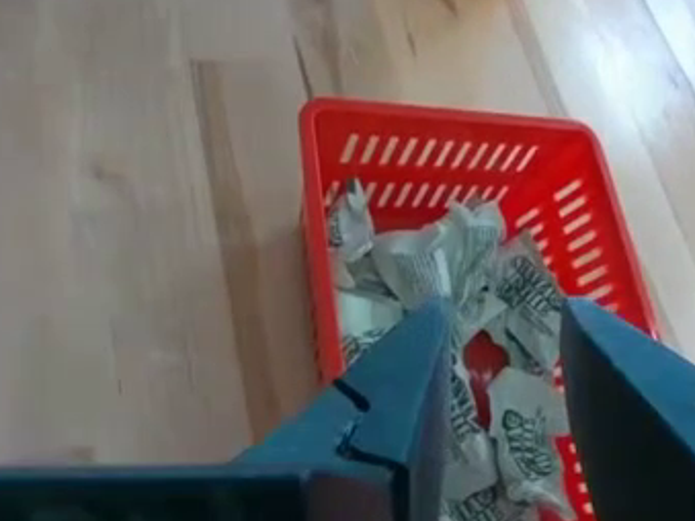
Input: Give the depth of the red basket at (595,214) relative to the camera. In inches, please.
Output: 9.1 inches, roughly.
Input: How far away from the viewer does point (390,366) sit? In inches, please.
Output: The camera is 3.2 inches from point (390,366).
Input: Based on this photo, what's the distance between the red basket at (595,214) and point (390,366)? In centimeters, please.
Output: Approximately 17.6 centimeters.
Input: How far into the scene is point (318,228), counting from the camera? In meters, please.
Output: That's 0.191 meters.
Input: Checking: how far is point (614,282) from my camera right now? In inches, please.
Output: Approximately 8.8 inches.
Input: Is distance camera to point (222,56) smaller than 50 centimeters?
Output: yes
